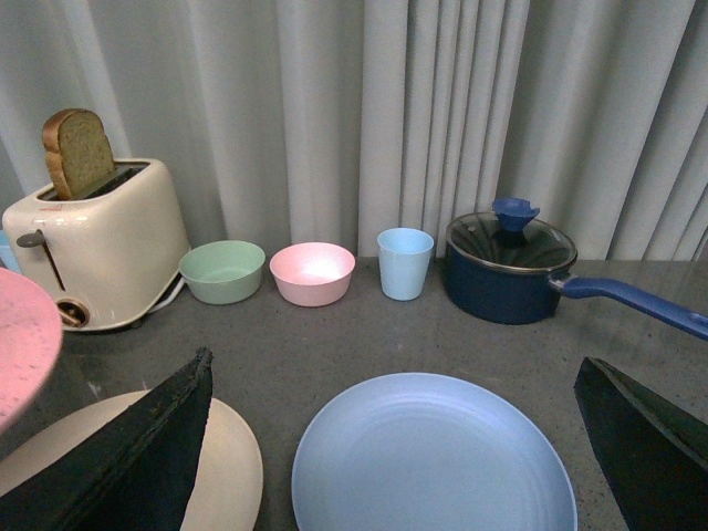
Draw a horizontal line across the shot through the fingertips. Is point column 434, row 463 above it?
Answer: no
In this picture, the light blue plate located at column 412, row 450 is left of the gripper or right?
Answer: right
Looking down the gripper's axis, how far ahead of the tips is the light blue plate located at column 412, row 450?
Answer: 19 cm
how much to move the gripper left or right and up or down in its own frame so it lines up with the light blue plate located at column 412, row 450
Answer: 4 cm right, 27 cm down
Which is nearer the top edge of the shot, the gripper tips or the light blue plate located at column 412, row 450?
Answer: the gripper tips
